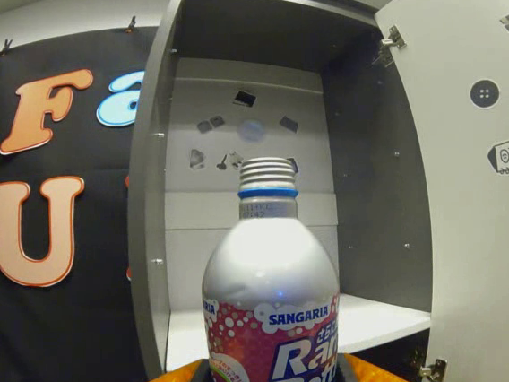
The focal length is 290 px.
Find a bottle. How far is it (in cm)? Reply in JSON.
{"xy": [272, 334], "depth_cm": 9.6}
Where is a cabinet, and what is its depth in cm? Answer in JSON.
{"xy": [254, 137], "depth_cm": 56.9}
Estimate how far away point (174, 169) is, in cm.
50.9
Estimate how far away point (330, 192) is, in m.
0.608
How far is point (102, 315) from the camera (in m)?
0.586
